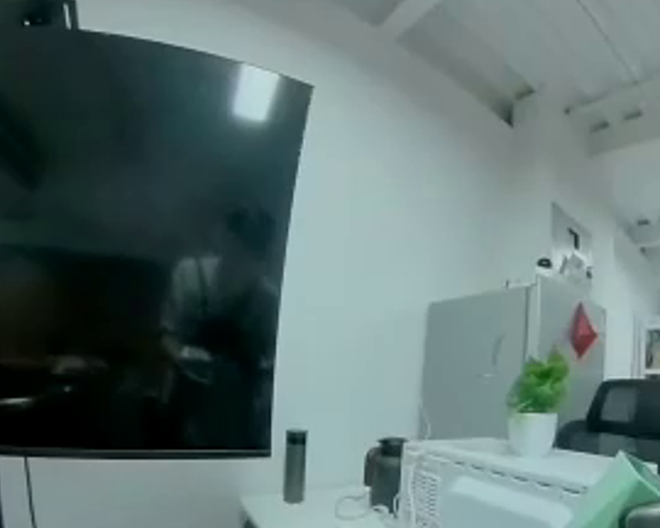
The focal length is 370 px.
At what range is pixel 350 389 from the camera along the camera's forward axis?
1.245m

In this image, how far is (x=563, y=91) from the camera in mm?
1918

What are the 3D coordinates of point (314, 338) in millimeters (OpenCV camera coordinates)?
(-57, 243, 1236)

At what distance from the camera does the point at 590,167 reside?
2054 mm

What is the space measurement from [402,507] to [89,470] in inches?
33.01

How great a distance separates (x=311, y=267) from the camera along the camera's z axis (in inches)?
51.01

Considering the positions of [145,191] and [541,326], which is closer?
[145,191]

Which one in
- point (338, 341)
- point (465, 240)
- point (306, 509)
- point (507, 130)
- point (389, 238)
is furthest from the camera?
point (507, 130)

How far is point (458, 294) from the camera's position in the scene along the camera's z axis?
157.0cm

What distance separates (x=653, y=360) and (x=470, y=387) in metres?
2.675

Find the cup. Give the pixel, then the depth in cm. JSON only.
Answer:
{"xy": [607, 521], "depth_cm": 12.0}

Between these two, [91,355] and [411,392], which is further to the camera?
[411,392]

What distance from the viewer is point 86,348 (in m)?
0.515

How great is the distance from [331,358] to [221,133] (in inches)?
32.00

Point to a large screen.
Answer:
(8,245)

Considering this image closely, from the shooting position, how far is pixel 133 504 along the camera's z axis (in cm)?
86.2

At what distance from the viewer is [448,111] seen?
1.802 m

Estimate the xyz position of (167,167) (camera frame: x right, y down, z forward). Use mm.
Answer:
(-260, -161, 621)

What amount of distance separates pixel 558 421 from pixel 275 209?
3.288 ft
